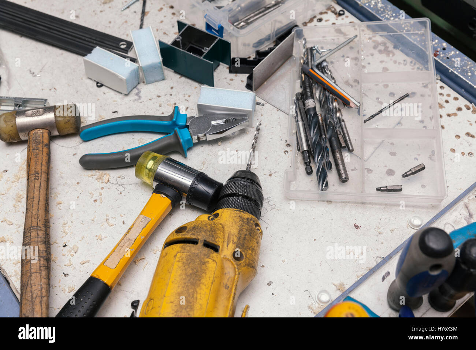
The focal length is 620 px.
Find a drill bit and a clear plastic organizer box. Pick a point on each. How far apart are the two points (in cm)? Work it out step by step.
Drill bit: at (318, 114), depth ≈ 62.4 cm
Clear plastic organizer box: at (388, 131), depth ≈ 61.2 cm
Difference in the image plane ≈ 7.1 cm
Depth difference = 62.4 − 61.2 = 1.2 cm
Total distance = √(difference in the image plane² + depth difference²) = √(7.1² + 1.2²) = 7.2 cm
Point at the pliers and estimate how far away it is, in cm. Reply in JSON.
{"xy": [158, 124], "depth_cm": 60.3}
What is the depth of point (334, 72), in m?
0.664
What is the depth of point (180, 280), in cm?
48.7
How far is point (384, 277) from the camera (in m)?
0.539
